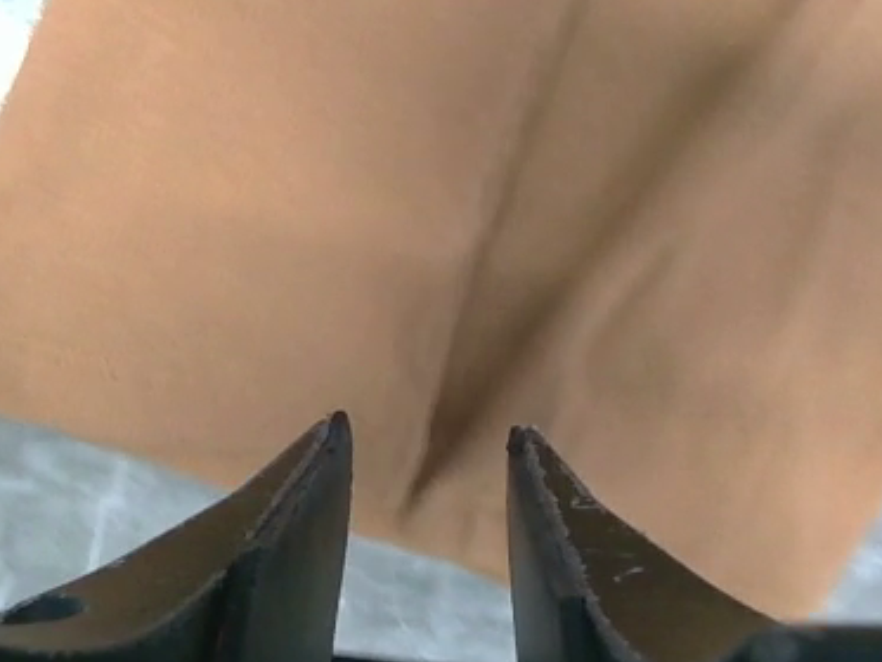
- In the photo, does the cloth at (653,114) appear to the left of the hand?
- No
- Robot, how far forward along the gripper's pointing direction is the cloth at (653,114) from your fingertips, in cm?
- Approximately 6.5 cm
